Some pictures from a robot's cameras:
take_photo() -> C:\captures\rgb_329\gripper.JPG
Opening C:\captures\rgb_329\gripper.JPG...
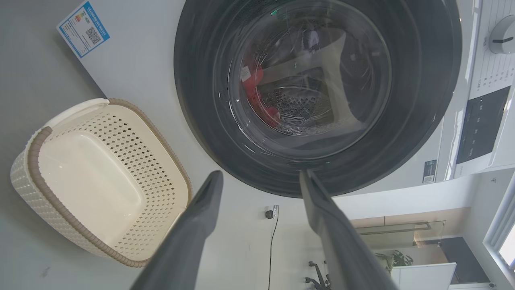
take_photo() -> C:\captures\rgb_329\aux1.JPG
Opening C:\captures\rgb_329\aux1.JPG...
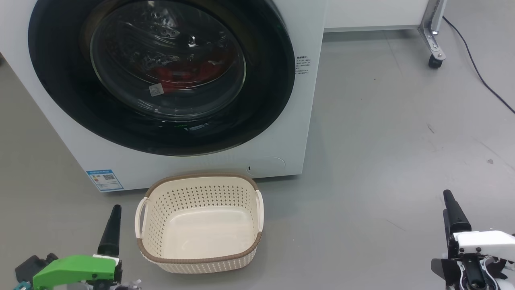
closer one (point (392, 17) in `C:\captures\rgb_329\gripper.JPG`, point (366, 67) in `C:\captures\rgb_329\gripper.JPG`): point (392, 17) in `C:\captures\rgb_329\gripper.JPG`
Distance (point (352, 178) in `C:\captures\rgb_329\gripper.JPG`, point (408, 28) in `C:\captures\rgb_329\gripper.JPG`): 0.261 m
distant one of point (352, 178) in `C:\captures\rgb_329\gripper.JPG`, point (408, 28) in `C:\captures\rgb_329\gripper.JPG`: point (352, 178) in `C:\captures\rgb_329\gripper.JPG`
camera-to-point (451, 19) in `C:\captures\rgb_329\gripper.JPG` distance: 0.234 m
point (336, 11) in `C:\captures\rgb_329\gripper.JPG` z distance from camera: 0.281 m
